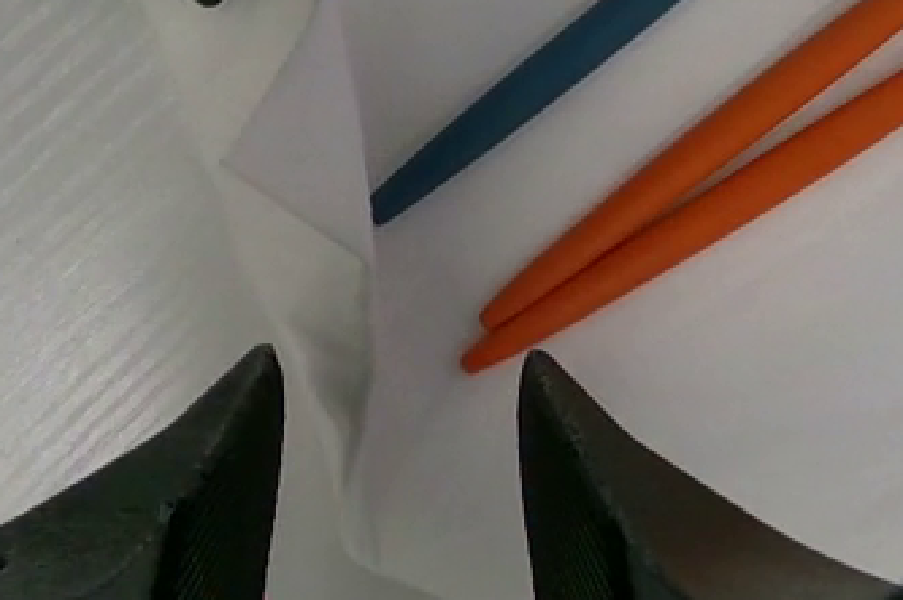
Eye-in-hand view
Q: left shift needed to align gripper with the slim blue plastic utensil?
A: No
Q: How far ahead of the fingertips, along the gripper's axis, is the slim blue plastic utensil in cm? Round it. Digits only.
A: 5
